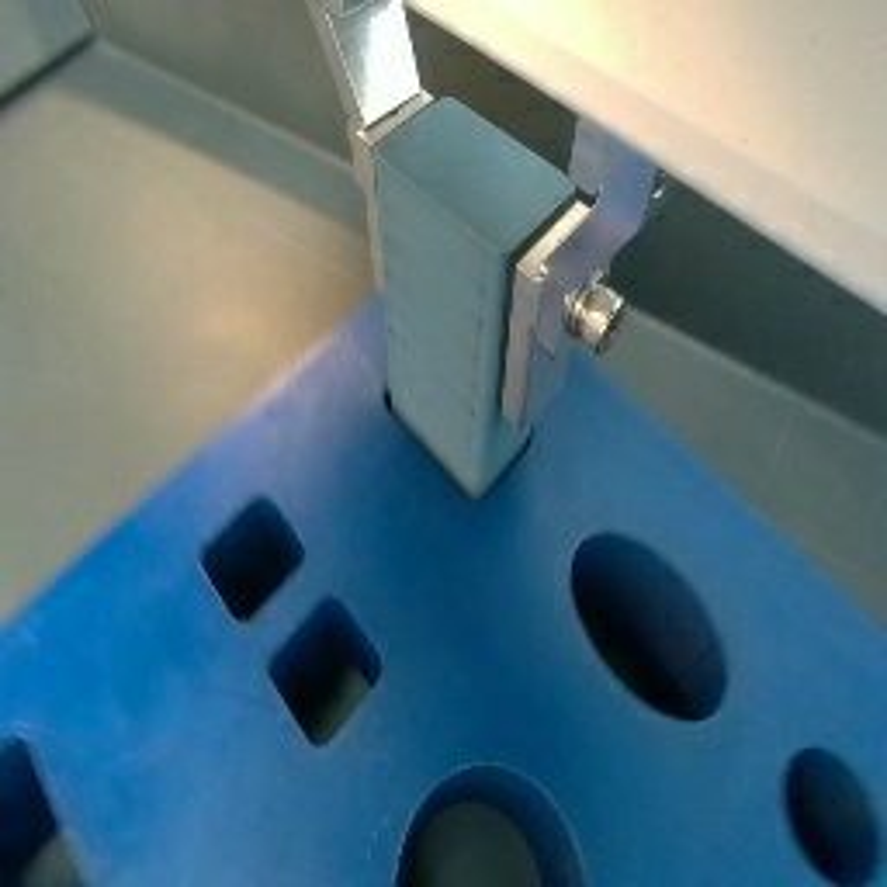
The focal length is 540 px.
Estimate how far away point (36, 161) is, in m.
0.297
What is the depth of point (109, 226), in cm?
27.7
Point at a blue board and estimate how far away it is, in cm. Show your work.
Position in the image: (310, 646)
Endpoints: (46, 595), (840, 595)
Size in the image = 840 − 46 = 794 px
Actual size ≈ 21.9 cm
Distance = focal length × actual size / size in the image = 540 × 21.9 / 794 = 14.9 cm
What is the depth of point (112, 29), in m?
0.341
